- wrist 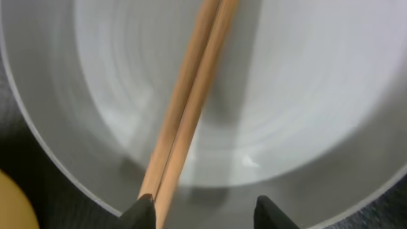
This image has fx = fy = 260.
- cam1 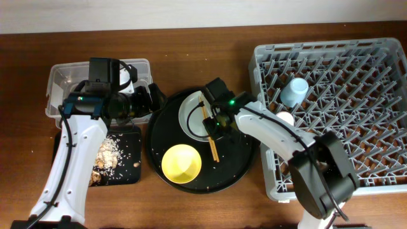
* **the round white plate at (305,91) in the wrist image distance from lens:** 0.128 meters
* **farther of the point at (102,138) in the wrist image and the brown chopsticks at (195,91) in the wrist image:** the point at (102,138) in the wrist image
